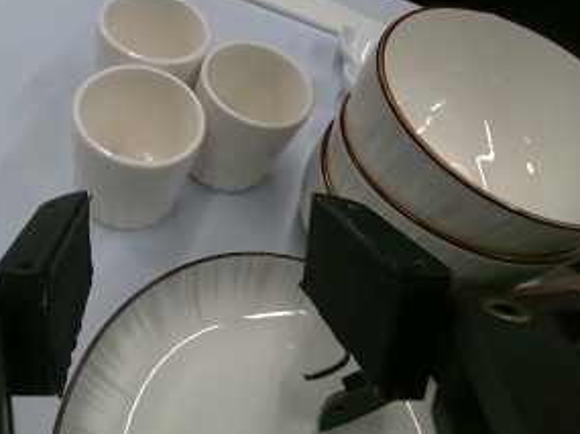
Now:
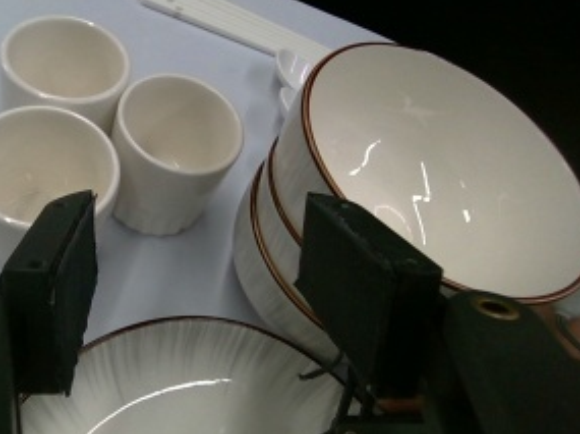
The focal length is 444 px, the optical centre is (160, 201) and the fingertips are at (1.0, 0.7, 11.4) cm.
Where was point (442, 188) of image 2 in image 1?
[506, 144]
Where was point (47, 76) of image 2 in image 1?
[139, 41]
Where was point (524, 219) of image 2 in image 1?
out of view
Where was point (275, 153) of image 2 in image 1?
[346, 110]
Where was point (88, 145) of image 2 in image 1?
[176, 100]
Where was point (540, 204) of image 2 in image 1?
out of view
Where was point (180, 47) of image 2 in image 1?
[246, 25]
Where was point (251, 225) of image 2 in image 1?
[322, 173]
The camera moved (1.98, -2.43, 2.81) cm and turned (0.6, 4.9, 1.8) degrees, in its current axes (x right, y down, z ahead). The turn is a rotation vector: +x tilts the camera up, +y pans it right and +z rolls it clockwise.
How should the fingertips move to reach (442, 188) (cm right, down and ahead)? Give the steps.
In image 1: (506, 144)
Lens distortion: small
With the camera's turn undone = (506, 144) rotated by (-0.6, -4.9, -1.8) degrees = (447, 142)
Shift in y = 142 - 188 = -46 px
Pixels from centre = 142 - 201 = -59 px
Depth = (focal length * move down - pixels from centre * move ahead) / shift = (444 * (-2.43) - (-59) * 2.81) / (-46) = (-1078.92 - (-165.79)) / (-46) = -913.13 / (-46) = 19.9 cm
Right of the camera ≈ 12.8 cm
Down from the camera ≈ -0.6 cm
Offset = (right, down, depth) - fingertips = (12.8, -0.6, 19.9) - (1.0, 0.7, 11.4) = (11.8, -1.3, 8.5) cm
Is that point where the fingertips would close? no
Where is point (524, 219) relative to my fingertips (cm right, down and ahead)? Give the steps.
In image 1: out of view, so can't triangulate
Depth ≈ 17.4 cm
Right of the camera = (x - centre x) * depth / focal length = (524 - 160) * 17.4 / 444 = 14.3 cm
Down from the camera = (y - centre y) * depth / focal length = (219 - 201) * 17.4 / 444 = 0.7 cm
Offset = (right, down, depth) - fingertips = (14.3, 0.7, 17.4) - (1.0, 0.7, 11.4) = (13.3, 0.0, 6.0) cm
Is that point where the fingertips would close? no
